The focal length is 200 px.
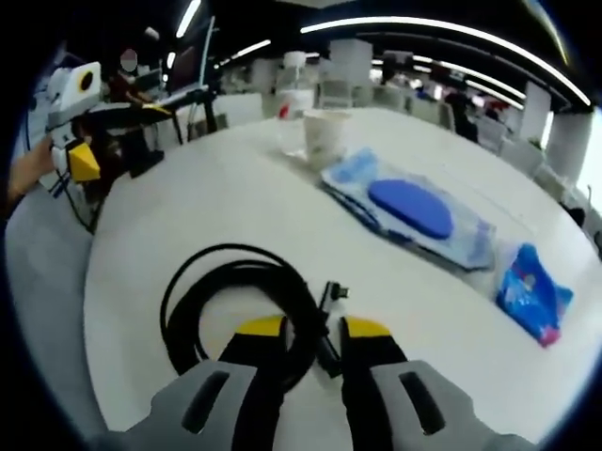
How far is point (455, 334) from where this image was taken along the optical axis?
0.104 meters

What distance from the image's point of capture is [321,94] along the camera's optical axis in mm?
2461

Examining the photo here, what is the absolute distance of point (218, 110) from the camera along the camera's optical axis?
1.532m

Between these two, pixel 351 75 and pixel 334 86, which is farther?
pixel 351 75

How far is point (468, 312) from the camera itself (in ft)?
0.377

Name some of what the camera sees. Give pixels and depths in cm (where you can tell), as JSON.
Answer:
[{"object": "white table", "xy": [189, 216], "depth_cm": 20.4}, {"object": "coiled black cable", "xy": [235, 305]}]

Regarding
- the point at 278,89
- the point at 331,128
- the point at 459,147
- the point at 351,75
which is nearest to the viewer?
the point at 331,128

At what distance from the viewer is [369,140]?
395 millimetres

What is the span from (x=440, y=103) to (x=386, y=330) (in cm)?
223.4

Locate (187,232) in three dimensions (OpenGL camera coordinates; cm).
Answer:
(-13.0, -0.4, -18.4)

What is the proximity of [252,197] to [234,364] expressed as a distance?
19.4 cm

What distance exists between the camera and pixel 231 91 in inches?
156.73

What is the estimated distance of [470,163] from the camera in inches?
14.20

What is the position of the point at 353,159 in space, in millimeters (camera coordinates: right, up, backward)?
(57, 91, -246)

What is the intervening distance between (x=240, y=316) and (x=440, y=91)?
352.1 cm

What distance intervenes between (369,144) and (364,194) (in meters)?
0.218

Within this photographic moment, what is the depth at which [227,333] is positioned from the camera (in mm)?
113

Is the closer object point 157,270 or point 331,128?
point 157,270
